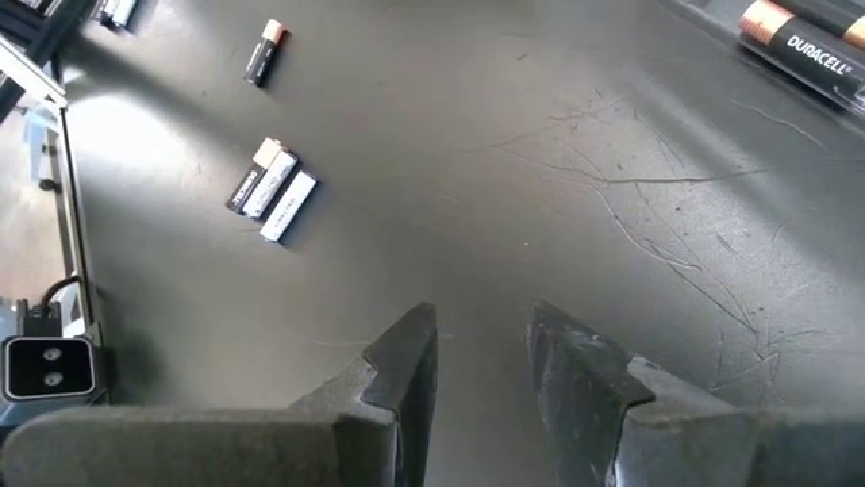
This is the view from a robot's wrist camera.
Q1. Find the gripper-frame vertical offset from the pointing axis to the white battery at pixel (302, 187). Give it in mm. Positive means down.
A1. -2

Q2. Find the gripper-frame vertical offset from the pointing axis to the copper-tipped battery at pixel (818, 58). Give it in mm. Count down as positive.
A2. -63

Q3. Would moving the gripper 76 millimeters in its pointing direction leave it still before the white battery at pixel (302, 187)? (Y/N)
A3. Y

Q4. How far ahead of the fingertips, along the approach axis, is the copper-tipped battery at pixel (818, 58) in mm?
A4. 52

